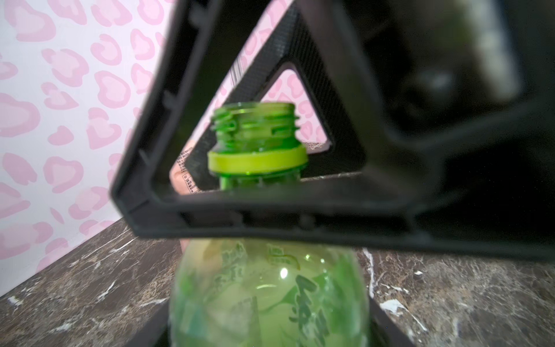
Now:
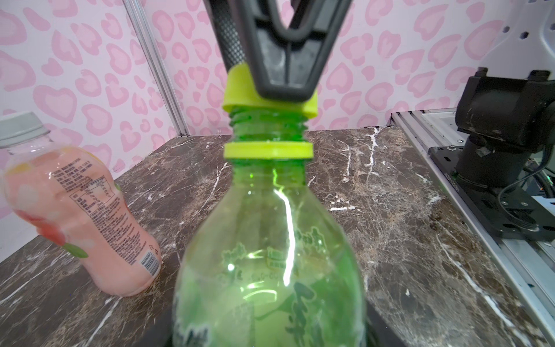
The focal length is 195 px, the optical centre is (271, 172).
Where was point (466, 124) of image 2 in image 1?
out of view
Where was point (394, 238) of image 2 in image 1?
[497, 285]
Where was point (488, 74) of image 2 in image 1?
out of view
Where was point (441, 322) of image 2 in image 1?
out of view
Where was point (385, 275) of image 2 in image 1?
[483, 326]
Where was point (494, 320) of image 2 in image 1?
out of view
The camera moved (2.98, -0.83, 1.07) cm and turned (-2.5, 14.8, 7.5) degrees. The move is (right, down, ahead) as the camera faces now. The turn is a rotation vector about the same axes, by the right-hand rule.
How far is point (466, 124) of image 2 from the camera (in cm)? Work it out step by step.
Match in image 1: out of view, so can't triangulate
Depth by eye ≈ 25.6 cm
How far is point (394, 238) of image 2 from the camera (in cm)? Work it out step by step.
Match in image 1: (497, 285)
Lens distortion: small, but non-square pixels can throw off triangulation
Depth by eye ≈ 25.4 cm
